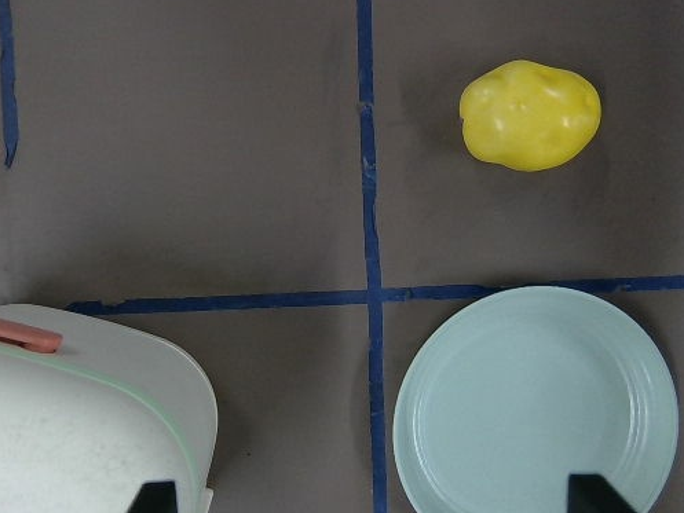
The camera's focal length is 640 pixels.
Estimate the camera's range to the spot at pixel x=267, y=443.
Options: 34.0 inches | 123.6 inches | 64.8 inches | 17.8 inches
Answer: 17.8 inches
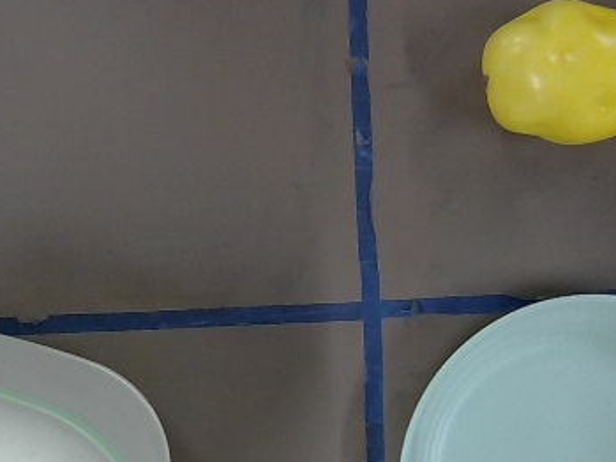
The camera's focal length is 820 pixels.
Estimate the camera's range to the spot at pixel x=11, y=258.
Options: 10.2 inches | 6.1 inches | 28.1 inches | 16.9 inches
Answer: 16.9 inches
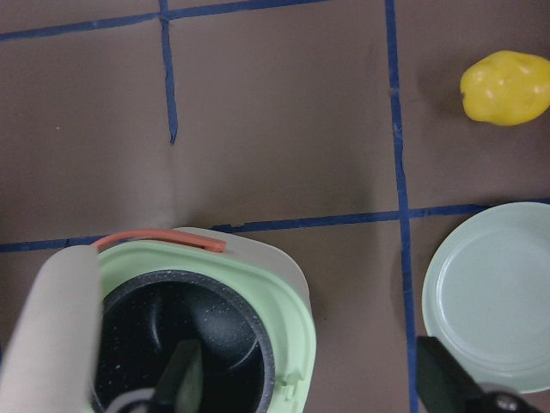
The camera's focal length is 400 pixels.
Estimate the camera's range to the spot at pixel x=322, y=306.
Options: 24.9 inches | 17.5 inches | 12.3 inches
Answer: 17.5 inches
